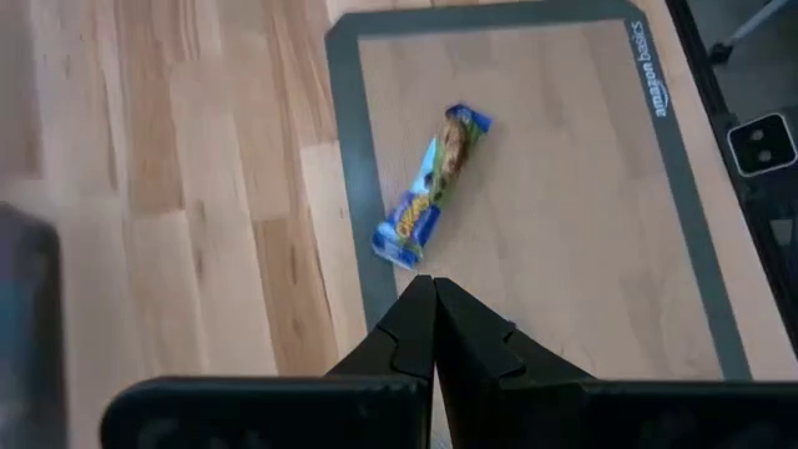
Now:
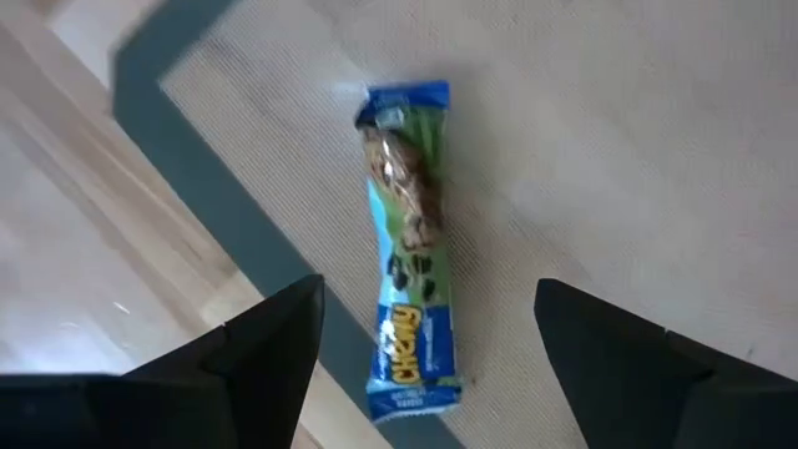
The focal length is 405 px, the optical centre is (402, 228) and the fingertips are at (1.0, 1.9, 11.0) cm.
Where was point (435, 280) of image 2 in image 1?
[443, 194]
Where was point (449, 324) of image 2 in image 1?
[436, 220]
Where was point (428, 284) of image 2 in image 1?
[439, 194]
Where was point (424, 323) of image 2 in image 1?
[426, 211]
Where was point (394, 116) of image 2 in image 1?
[465, 118]
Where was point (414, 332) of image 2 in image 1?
[420, 212]
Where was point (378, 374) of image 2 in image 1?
[390, 222]
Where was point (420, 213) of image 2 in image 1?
[455, 160]
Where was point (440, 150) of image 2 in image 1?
[475, 144]
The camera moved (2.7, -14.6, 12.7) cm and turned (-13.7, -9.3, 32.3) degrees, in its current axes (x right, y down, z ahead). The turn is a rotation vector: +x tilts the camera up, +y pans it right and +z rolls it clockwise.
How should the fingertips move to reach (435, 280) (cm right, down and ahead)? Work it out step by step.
Match in image 1: (443, 194)
Lens distortion: small
With the camera's turn undone = (443, 194) rotated by (13.7, 9.3, -32.3) degrees = (457, 58)
Disparity in y = 58 − 280 = -222 px
Pixels from centre = 58 − 228 = -170 px
Depth = (focal length × move down − pixels from centre × move ahead) / disparity = (405 × (-14.6) − (-170) × 12.7) / (-222) = (-5913 − (-2159)) / (-222) = -3754 / (-222) = 16.9 cm
Right of the camera = (x − centre x) × depth / focal length = (435 − 402) × 16.9 / 405 = 1.4 cm
Down from the camera = (y − centre y) × depth / focal length = (280 − 228) × 16.9 / 405 = 2.2 cm
Offset = (right, down, depth) − fingertips = (1.4, 2.2, 16.9) − (1.0, 1.9, 11.0) = (0.4, 0.3, 5.9) cm
If I closed now, would that point be between the fingertips? no
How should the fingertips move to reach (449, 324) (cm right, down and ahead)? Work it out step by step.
Match in image 1: (436, 220)
Lens distortion: small
With the camera's turn undone = (436, 220) rotated by (13.7, 9.3, -32.3) degrees = (465, 87)
Disparity in y = 87 − 324 = -237 px
Pixels from centre = 87 − 228 = -141 px
Depth = (focal length × move down − pixels from centre × move ahead) / disparity = (405 × (-14.6) − (-141) × 12.7) / (-237) = (-5913 − (-1790.7)) / (-237) = -4122.3 / (-237) = 17.4 cm
Right of the camera = (x − centre x) × depth / focal length = (449 − 402) × 17.4 / 405 = 2.0 cm
Down from the camera = (y − centre y) × depth / focal length = (324 − 228) × 17.4 / 405 = 4.1 cm
Offset = (right, down, depth) − fingertips = (2.0, 4.1, 17.4) − (1.0, 1.9, 11.0) = (1.0, 2.2, 6.4) cm
If I closed now, would that point be between the fingertips? no
